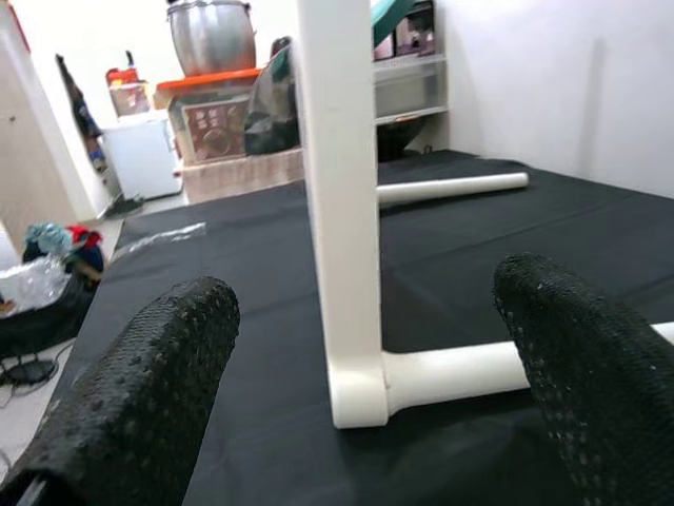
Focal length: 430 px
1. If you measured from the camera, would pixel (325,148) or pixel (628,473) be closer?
Pixel (628,473).
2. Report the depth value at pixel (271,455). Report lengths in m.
Around 0.287 metres.
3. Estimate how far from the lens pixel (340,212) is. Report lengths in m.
Around 0.242 metres.
